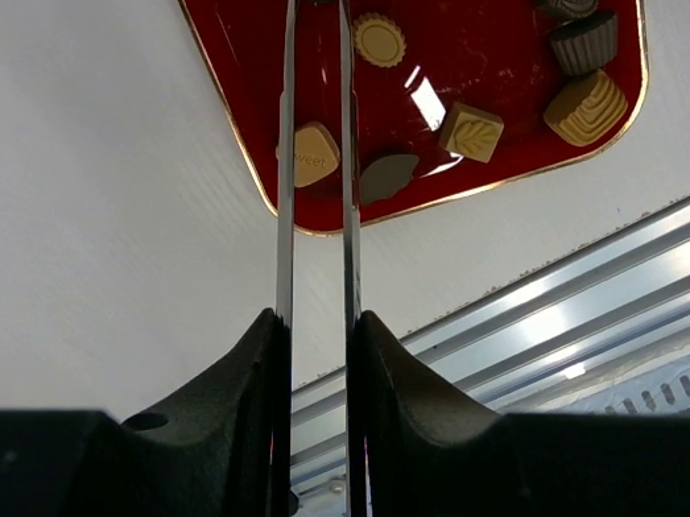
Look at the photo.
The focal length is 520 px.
Find the distance between the spot at pixel (436, 42) and the spot at pixel (220, 388). Report lengths in cm. Just the number. 18.5
Tell me whether the spot at pixel (436, 42) is closer to the camera than the spot at pixel (31, 202). yep
Measure how far the spot at pixel (37, 69) and the spot at pixel (31, 202) are from each other. Report lengths in cm. Just the number. 6.8
Does the camera see the spot at pixel (220, 388) at a greater distance than the spot at pixel (61, 73)? nope
quick q: the spot at pixel (37, 69) under 40 centimeters from the cam? yep
Depth of the spot at pixel (165, 57) from the viewer, in cm? Just the number. 22.7
Please report the distance between the lens and the spot at pixel (330, 13). Report lengths in cm. Just the number. 21.6
